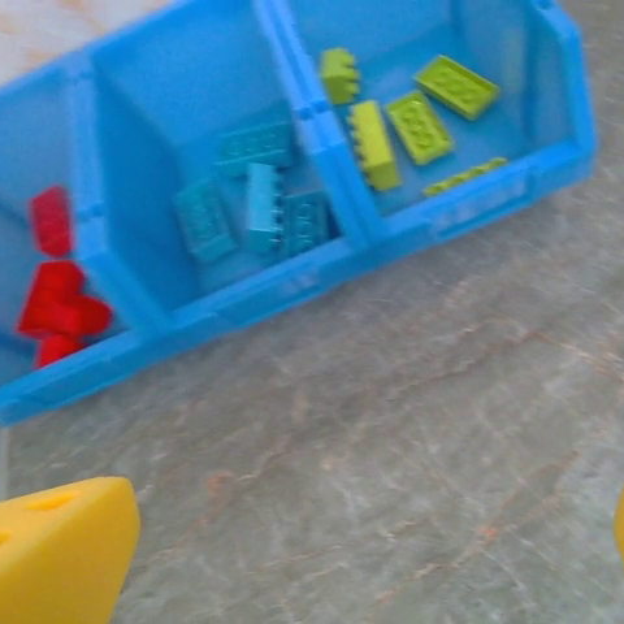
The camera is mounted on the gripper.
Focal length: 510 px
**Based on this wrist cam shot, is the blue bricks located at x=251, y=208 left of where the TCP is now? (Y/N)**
Y

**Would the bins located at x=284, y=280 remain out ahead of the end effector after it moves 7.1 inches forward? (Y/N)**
Y

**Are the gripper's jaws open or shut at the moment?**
The gripper is open, with its jaws far apart.

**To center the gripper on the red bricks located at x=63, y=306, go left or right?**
left

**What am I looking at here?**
Three joined blue bins holding red, teal and lime green toy bricks sit on a grey marbled surface, with yellow gripper fingers at the edges.

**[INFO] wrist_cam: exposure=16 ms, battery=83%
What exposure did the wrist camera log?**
16 ms

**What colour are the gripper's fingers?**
They are yellow.

